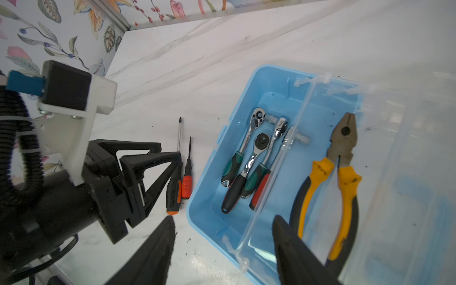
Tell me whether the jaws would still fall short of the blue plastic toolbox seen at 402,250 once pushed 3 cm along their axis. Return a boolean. true
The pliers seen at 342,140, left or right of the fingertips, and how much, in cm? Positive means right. +13.8
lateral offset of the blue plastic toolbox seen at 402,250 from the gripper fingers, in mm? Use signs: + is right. +228
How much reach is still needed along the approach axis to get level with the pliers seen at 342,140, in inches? 3.7
